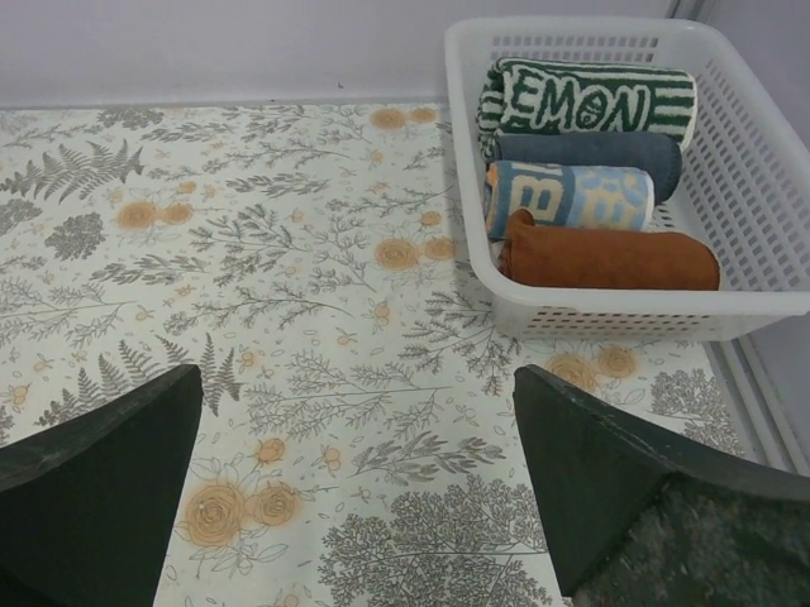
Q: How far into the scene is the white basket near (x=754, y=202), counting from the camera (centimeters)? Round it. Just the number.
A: 44
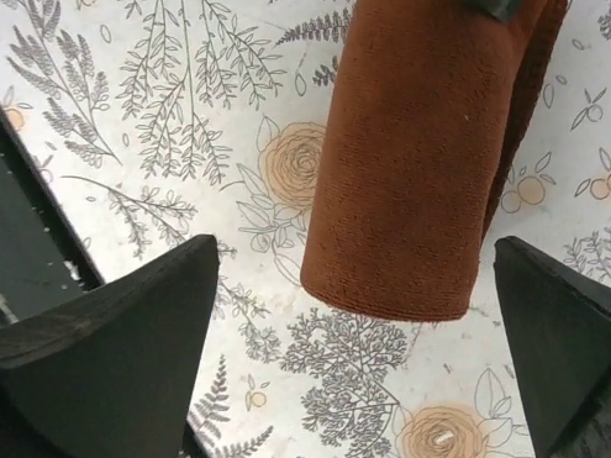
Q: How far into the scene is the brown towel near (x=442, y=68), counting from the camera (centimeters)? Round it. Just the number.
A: 17
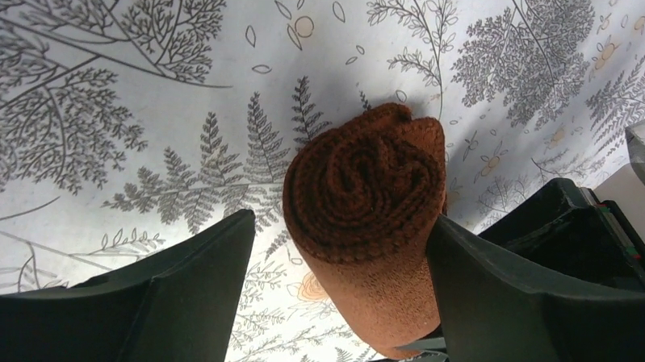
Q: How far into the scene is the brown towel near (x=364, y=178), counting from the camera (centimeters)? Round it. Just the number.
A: 14
